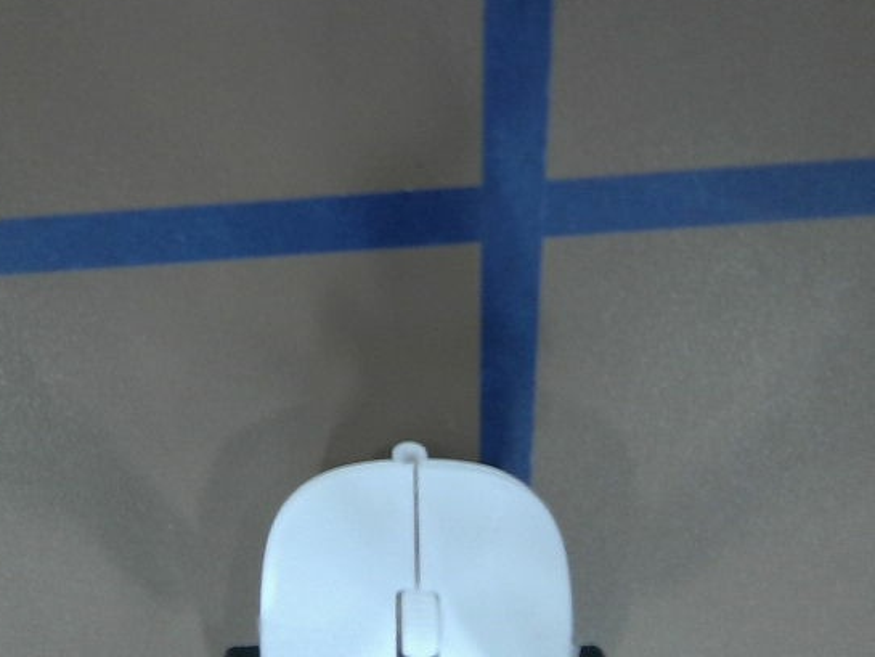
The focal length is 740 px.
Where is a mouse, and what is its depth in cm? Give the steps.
Location: (413, 553)
Edge pixels: (265, 549), (564, 549)
Apparent span = 564 - 265 = 299 px
Real span ~ 5.6 cm
Depth = focal length * real span / apparent span = 740 * 5.6 / 299 = 13.9 cm
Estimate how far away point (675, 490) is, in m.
0.158
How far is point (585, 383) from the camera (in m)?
0.147
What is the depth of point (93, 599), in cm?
16.6
